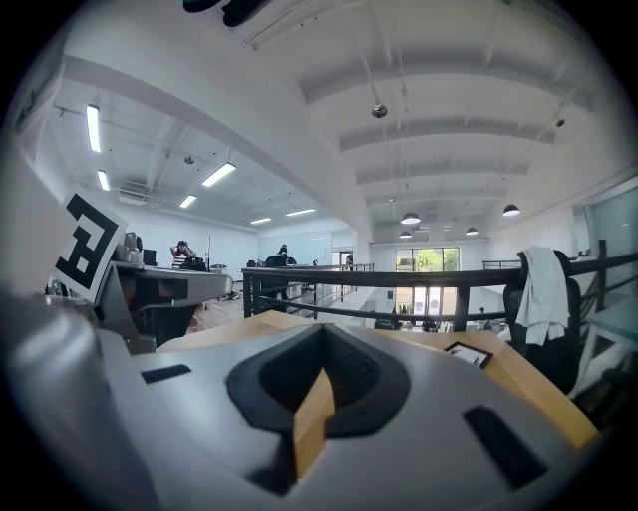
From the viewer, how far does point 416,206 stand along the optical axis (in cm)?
483.8

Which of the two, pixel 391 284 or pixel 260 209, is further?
pixel 260 209

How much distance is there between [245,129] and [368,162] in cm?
330.0

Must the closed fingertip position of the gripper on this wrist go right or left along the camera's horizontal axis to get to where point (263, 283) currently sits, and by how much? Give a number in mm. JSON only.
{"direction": "left", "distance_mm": 692}

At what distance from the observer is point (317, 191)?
88.12 inches

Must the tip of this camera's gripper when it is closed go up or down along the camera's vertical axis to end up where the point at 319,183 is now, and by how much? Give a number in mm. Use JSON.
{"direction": "up", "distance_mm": 1161}

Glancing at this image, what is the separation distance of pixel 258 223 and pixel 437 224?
7.119 m

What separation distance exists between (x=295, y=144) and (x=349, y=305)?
10.578 ft

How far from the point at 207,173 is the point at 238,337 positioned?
15.833 ft

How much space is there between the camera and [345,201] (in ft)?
10.871

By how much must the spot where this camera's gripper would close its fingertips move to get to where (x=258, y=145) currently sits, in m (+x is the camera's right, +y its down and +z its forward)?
(-0.609, -1.096, 1.115)

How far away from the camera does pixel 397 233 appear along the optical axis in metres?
5.406

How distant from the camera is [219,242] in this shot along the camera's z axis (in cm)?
519.7

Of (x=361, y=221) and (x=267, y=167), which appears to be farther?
(x=361, y=221)

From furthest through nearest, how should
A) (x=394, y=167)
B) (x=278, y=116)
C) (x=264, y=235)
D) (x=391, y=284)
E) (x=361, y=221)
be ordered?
(x=264, y=235), (x=361, y=221), (x=394, y=167), (x=278, y=116), (x=391, y=284)

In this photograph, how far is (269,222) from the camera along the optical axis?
19.540 ft

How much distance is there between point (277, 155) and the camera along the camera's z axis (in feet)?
4.785

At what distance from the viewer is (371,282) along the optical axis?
74.8cm

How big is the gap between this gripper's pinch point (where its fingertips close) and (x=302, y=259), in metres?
5.235

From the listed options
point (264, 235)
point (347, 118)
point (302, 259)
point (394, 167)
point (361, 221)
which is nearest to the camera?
point (347, 118)

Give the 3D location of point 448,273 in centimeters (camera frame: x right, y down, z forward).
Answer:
(59.6, 10.3, 58.6)

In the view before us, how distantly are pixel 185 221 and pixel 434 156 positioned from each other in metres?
7.788

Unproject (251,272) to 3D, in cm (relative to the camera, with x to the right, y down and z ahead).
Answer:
(-57.6, 17.0, 116.1)

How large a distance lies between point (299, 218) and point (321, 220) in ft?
2.893

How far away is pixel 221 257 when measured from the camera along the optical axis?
204.76 inches

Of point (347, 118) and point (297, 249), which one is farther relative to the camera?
point (297, 249)

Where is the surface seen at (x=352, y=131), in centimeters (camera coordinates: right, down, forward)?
(62.3, -247.9, 256.5)
